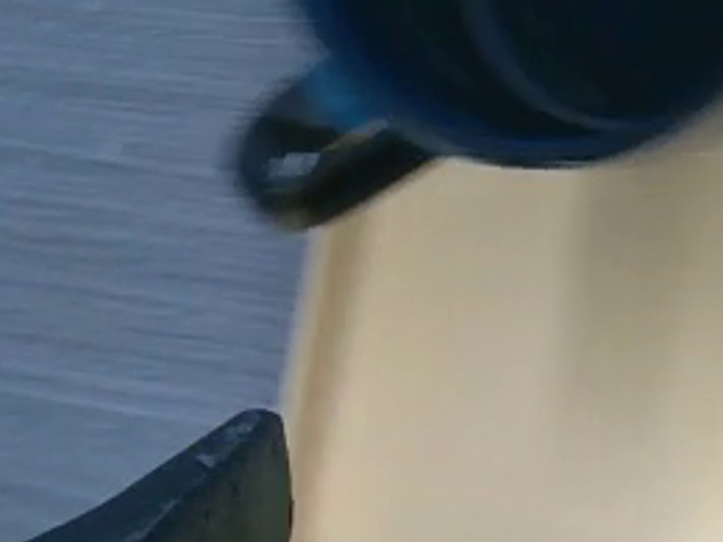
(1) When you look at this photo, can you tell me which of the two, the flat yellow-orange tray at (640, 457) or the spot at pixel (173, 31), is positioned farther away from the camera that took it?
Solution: spot at pixel (173, 31)
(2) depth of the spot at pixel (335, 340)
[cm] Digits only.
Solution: 29
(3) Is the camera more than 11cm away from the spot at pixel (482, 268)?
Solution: yes
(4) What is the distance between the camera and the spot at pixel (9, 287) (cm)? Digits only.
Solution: 32
